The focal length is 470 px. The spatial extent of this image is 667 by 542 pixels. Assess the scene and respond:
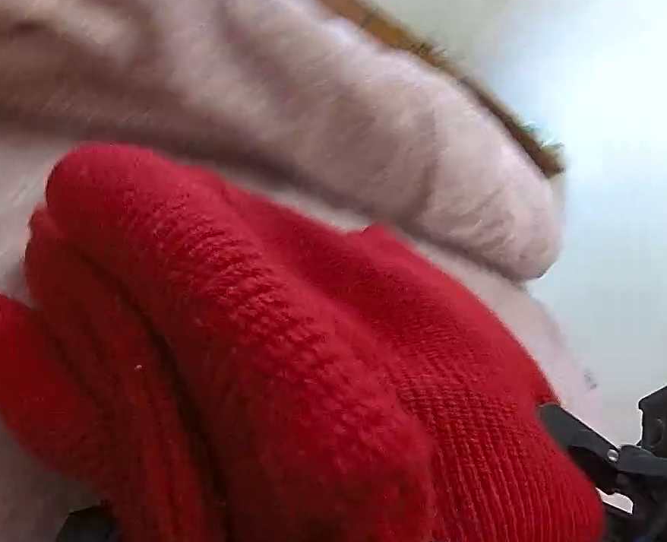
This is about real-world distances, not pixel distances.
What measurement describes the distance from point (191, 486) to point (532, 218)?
33.74 inches

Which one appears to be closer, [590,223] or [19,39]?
[19,39]

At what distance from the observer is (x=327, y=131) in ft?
1.430

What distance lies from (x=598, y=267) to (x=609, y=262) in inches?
2.21

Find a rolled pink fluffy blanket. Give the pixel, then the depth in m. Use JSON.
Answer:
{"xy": [86, 20], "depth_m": 0.256}

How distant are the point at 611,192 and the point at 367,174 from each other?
5.538ft

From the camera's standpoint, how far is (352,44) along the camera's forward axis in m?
0.464

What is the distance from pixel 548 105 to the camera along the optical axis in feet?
6.691

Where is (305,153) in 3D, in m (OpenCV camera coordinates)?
(-0.024, -0.114, 0.442)

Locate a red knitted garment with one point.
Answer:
[238, 369]

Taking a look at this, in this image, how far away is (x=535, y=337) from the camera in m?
0.711

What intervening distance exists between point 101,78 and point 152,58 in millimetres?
39

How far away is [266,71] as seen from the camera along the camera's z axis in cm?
36.2

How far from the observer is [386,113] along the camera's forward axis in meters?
0.471

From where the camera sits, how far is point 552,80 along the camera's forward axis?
203.6cm

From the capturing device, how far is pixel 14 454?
143 mm

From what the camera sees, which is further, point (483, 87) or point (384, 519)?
point (483, 87)

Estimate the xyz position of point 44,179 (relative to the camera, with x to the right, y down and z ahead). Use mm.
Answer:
(-186, -68, 265)

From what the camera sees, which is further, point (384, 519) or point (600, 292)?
point (600, 292)
